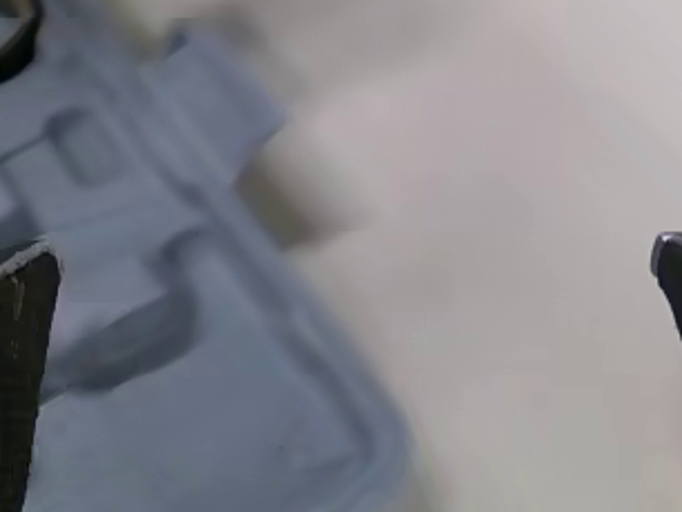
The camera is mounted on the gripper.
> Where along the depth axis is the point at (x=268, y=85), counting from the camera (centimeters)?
~24.2 centimeters.
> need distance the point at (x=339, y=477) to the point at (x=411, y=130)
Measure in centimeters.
~10.0 centimeters.
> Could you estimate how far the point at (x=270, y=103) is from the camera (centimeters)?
~22.0 centimeters.
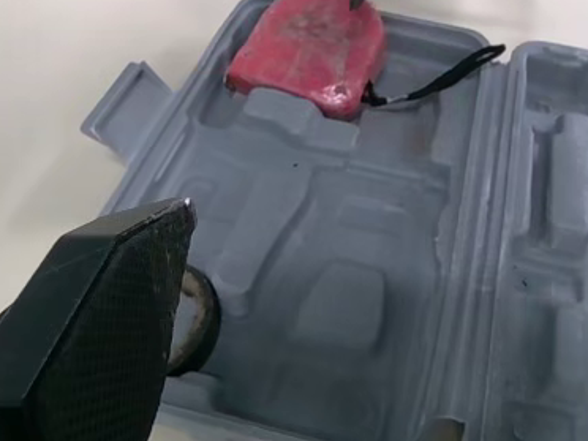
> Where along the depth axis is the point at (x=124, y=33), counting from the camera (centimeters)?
~30.4 centimeters.
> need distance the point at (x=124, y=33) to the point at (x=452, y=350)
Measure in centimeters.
~21.8 centimeters.
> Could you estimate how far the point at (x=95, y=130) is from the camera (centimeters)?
~22.5 centimeters.
